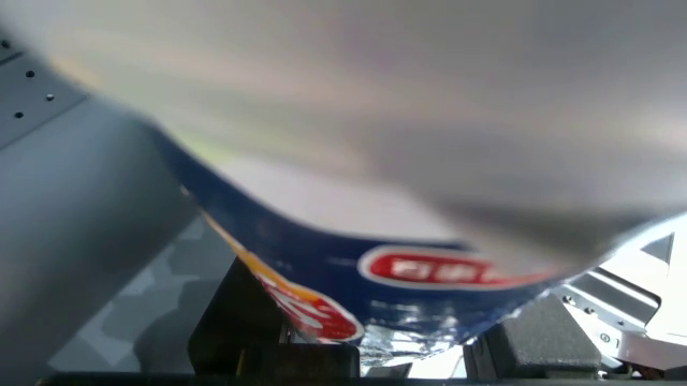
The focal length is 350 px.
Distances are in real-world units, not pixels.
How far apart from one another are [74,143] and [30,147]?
30 millimetres

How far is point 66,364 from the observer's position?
20.7cm

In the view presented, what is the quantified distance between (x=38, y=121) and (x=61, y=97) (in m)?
0.026

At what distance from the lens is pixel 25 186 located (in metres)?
0.256

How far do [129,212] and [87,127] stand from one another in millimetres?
93

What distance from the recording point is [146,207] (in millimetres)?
262

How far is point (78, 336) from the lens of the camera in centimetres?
21.5

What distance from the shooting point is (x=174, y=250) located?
0.249 metres

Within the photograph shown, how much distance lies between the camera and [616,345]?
0.311 m

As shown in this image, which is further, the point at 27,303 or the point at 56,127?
the point at 56,127

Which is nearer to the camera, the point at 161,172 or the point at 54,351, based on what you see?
the point at 54,351

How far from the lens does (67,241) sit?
0.241 meters

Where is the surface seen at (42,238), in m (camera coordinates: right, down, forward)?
(-0.206, 0.028, 0.240)

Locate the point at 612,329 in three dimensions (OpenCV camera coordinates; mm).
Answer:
(245, 120, 318)

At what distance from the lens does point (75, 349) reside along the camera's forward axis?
8.33 inches

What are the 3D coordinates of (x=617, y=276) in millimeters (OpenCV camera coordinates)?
(266, 76, 338)

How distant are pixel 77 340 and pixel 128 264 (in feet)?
0.170

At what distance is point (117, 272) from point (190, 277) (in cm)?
4.8

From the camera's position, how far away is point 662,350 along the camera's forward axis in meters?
0.311

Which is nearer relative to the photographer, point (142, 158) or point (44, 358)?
point (44, 358)

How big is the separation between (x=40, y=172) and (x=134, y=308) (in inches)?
5.30
